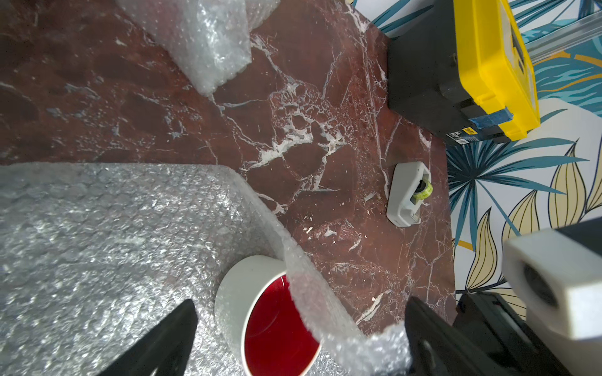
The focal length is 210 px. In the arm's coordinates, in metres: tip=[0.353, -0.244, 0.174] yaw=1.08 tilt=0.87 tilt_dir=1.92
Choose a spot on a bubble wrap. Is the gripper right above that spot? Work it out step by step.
Bubble wrap: at (124, 239)
Where the gripper would land: (206, 257)
Offset right in the image ≈ -0.067 m
Offset up in the image ≈ 0.022 m
Image right, in the arm's axes = (cos(yaw), sin(yaw)) = (cos(1.08), sin(1.08)) = (0.471, 0.882)
Image up, in the arm's axes = (-sin(yaw), cos(yaw)) = (-0.882, 0.471)
Move = offset right * image right + offset up * image up = -0.067 * (0.471, 0.882) + 0.022 * (-0.882, 0.471) = (-0.051, -0.049) m
New position = tip + move = (0.353, -0.244) + (-0.051, -0.049) = (0.302, -0.293) m
Distance to move = sqrt((-0.051)^2 + (-0.049)^2) = 0.071 m
Lined up (within 0.02 m)? 0.071 >= 0.02, so no
